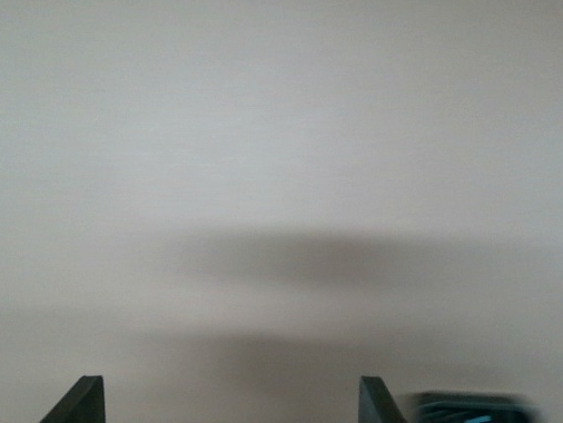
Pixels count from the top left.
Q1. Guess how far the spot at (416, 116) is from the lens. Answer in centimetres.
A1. roughly 26.7 centimetres

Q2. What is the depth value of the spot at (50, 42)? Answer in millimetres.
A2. roughly 266 millimetres

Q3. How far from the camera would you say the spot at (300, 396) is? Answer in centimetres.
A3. roughly 27.8 centimetres

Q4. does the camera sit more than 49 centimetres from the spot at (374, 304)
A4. no

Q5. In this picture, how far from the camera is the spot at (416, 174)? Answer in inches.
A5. roughly 10.6 inches

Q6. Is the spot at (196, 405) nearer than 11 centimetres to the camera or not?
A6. no

